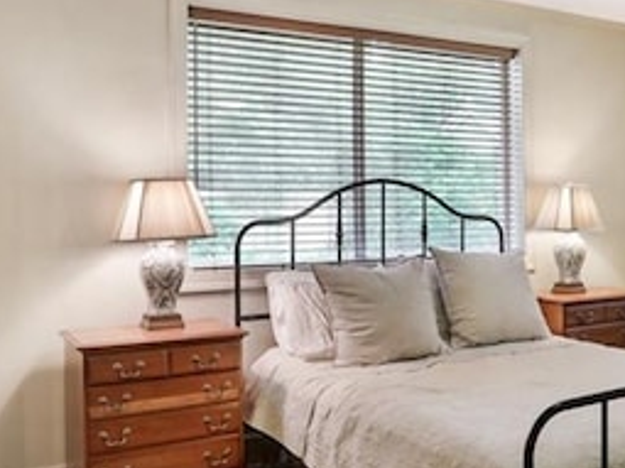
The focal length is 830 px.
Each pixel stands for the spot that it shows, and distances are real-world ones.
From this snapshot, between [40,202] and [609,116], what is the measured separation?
3431 millimetres

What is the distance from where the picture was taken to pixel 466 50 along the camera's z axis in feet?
15.5

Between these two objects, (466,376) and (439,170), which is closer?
(466,376)

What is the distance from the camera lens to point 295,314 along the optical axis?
3758mm

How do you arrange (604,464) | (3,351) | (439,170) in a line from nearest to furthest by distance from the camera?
(604,464) → (3,351) → (439,170)

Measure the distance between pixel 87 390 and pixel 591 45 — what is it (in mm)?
3649

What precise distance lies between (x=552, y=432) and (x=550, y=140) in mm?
2922

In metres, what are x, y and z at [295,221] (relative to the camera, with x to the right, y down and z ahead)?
(-0.07, -0.06, 4.24)

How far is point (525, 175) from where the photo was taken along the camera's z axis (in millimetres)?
4840

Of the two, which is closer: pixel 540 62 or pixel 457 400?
pixel 457 400

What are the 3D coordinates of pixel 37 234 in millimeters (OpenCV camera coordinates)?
(-1127, -3, 3751)

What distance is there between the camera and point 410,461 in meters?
2.58

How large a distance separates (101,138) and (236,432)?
1.42 m

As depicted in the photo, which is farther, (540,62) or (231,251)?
(540,62)

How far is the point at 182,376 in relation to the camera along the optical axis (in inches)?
137

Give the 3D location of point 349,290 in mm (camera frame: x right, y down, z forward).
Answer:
(170, 240, 3569)

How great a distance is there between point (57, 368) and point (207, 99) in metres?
1.39

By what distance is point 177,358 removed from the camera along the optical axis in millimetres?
3461

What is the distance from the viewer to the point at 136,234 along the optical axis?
143 inches

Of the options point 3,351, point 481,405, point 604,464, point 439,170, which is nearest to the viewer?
point 604,464

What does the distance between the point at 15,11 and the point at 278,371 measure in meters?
1.87

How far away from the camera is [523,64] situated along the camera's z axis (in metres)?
4.84

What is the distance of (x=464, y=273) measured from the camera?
3885mm
